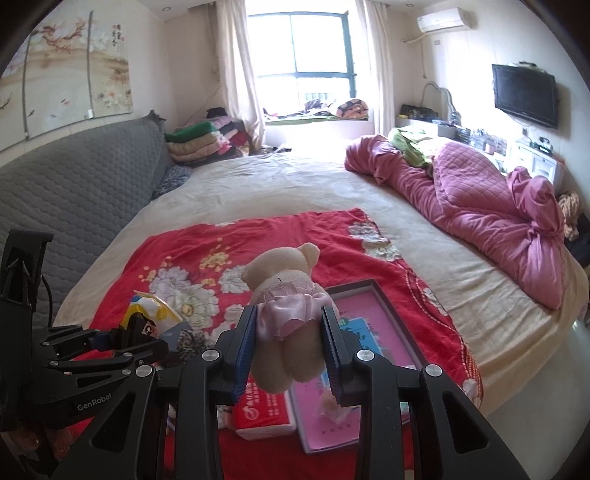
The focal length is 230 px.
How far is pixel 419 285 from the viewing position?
0.462 meters

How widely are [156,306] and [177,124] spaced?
2.958 m

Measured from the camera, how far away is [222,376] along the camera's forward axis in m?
0.070

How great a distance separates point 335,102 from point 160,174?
8.179 feet

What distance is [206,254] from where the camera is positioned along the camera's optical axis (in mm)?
665

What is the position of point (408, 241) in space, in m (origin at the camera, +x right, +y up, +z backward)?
(0.361, 0.035, -0.633)

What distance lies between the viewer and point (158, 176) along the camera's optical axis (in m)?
1.390

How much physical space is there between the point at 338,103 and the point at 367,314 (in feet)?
9.954

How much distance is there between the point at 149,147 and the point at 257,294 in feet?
5.775

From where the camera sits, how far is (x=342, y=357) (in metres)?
0.075

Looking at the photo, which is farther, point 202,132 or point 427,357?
point 202,132

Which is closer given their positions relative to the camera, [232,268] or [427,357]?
[427,357]

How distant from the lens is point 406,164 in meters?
0.911

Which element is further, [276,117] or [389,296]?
[276,117]

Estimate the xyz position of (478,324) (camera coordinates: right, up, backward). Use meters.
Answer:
(0.409, -0.155, -0.352)

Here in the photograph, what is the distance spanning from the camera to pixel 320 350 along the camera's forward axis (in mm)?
102

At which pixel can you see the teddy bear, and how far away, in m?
(288, 318), 0.101 m

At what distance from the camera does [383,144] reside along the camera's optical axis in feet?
3.346
